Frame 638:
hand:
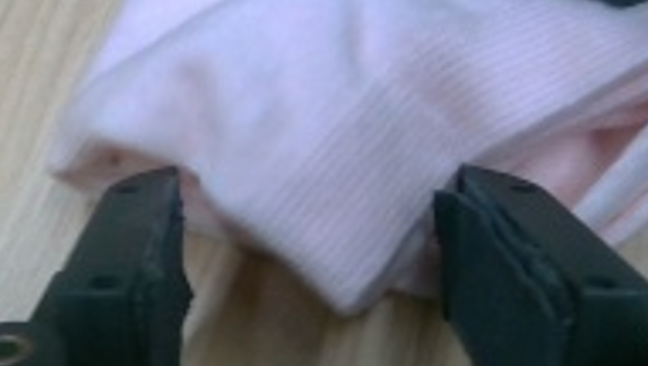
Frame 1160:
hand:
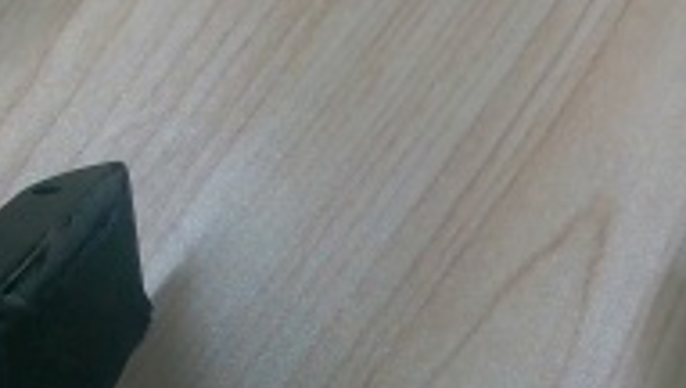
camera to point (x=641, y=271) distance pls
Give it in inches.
4.0 inches
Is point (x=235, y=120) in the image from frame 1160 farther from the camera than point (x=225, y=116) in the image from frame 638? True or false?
true
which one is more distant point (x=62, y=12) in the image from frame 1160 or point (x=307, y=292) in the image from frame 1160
point (x=62, y=12) in the image from frame 1160
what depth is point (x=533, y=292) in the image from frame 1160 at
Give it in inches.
4.0 inches
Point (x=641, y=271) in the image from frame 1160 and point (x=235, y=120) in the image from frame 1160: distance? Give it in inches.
2.4 inches
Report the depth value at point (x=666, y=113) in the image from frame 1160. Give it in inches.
4.5 inches
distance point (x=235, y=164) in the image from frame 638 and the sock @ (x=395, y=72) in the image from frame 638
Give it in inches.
0.9 inches
